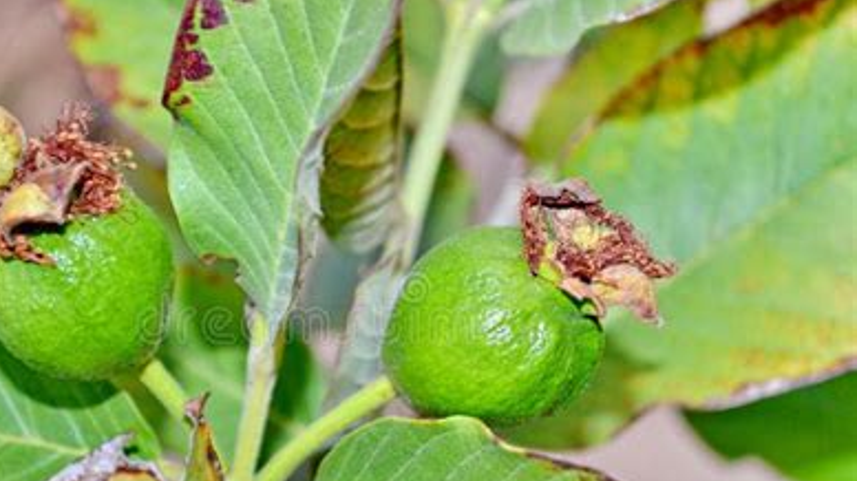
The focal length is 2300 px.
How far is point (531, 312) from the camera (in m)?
0.290
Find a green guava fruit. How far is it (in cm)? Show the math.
Location: (487, 334)
Opposite edges: (396, 303), (595, 367)
Apparent size = √((595 − 396)² + (367 − 303)²) = 209 px
True size ≈ 2.7 cm
Distance from the camera = focal length × true size / apparent size = 2300 × 2.7 / 209 = 29.7 cm
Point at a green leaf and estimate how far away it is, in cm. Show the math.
Location: (365, 159)
Opposite edges: (347, 248), (396, 29)
Apparent size = √((396 − 347)² + (248 − 29)²) = 224 px
True size ≈ 3.2 cm
Distance from the camera = focal length × true size / apparent size = 2300 × 3.2 / 224 = 32.9 cm
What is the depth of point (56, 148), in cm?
30.4
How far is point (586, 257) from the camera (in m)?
0.292
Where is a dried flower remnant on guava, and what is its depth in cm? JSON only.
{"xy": [20, 186], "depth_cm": 29.7}
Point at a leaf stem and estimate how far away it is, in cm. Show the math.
Location: (438, 122)
Opposite edges: (400, 263), (469, 3)
Apparent size = √((469 − 400)² + (263 − 3)²) = 269 px
True size ≈ 4.1 cm
Distance from the camera = focal length × true size / apparent size = 2300 × 4.1 / 269 = 35.1 cm
